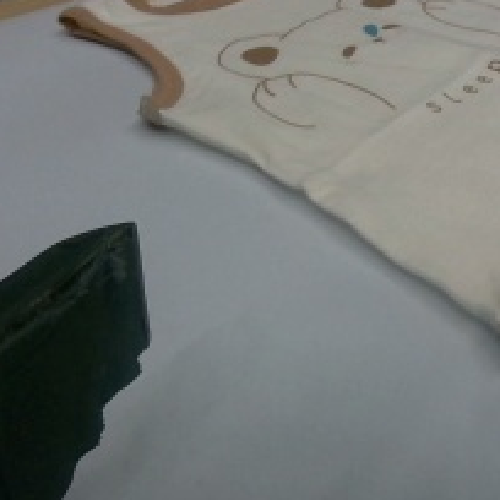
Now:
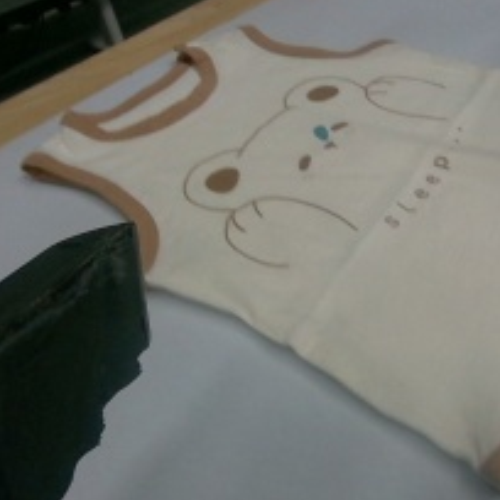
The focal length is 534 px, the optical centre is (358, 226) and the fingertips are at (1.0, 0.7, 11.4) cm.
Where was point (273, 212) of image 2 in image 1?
[307, 85]
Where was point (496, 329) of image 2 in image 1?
out of view
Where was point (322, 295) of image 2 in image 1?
[346, 154]
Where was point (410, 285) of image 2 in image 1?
[445, 160]
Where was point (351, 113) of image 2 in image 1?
[405, 20]
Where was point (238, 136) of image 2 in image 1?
[284, 24]
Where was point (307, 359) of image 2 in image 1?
[319, 202]
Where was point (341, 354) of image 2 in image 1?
[358, 203]
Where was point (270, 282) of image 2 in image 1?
[292, 137]
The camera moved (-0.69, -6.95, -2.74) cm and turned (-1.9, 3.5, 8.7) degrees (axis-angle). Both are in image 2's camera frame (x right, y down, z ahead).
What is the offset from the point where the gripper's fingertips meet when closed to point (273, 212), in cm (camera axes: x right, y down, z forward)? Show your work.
Match in image 1: (307, 85)
Lens distortion: small
With the camera's turn undone = (307, 85) rotated by (1.9, -3.5, -8.7) degrees = (251, 77)
Shift in y = 77 - 212 = -135 px
Pixels from centre = 77 - 226 = -149 px
Depth = (focal length * move down - pixels from centre * move ahead) / shift = (534 * (-6.95) - (-149) * (-2.74)) / (-135) = (-3711.3 - 408.26) / (-135) = -4119.56 / (-135) = 30.5 cm
Right of the camera = (x - centre x) * depth / focal length = (273 - 358) * 30.5 / 534 = -4.9 cm
Down from the camera = (y - centre y) * depth / focal length = (212 - 226) * 30.5 / 534 = -0.8 cm
Offset = (right, down, depth) - fingertips = (-4.9, -0.8, 30.5) - (1.0, 0.7, 11.4) = (-5.9, -1.5, 19.1) cm
Is that point where the fingertips would close? no
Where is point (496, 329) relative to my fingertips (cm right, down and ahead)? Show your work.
Match in image 1: out of view, so can't triangulate
Estimated depth ≈ 23.8 cm
Right of the camera = (x - centre x) * depth / focal length = (496 - 358) * 23.8 / 534 = 6.2 cm
Down from the camera = (y - centre y) * depth / focal length = (329 - 226) * 23.8 / 534 = 4.6 cm
Offset = (right, down, depth) - fingertips = (6.2, 4.6, 23.8) - (1.0, 0.7, 11.4) = (5.2, 3.9, 12.4) cm
Is that point where the fingertips would close? no
